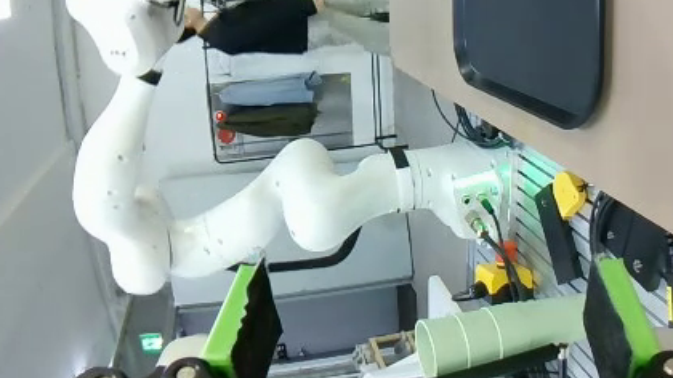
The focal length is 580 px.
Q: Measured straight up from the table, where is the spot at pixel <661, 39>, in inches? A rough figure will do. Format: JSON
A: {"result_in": 0}
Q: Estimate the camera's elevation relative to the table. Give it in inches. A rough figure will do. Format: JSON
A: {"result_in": 11}
